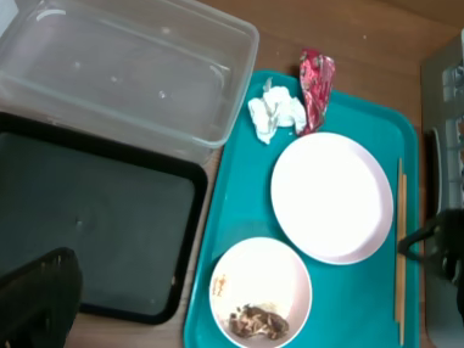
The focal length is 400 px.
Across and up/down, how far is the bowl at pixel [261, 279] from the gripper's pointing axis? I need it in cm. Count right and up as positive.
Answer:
-1.3, -30.4
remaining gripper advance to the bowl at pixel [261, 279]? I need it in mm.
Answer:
282
